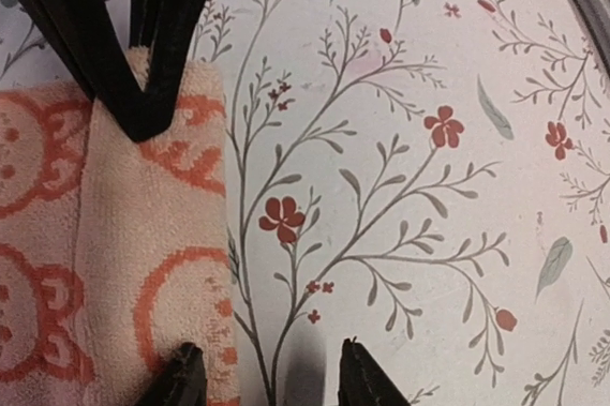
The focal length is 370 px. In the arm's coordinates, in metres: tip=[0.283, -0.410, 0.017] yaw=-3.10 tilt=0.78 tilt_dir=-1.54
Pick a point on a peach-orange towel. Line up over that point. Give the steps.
Peach-orange towel: pixel (80, 241)
Spot straight below the gripper: (273, 352)
Gap right in the picture ≈ -0.060 m
Gap up in the picture ≈ 0.033 m
Picture right, in the arm's axes = (cos(yaw), sin(yaw)) = (cos(-3.10), sin(-3.10)) = (-0.999, -0.042)
Picture up, in the arm's axes = (-sin(yaw), cos(yaw)) = (0.042, -0.999)
Move = gap right · picture right + gap up · picture up = -0.060 · (-0.999, -0.042) + 0.033 · (0.042, -0.999) = (0.061, -0.030) m
New position = tip + move = (0.283, -0.410) + (0.061, -0.030) = (0.344, -0.440) m
Distance to move = √(0.061² + (-0.030)²) = 0.068 m
Lined up before the move (within 0.02 m)? 0.068 ≥ 0.02, so no
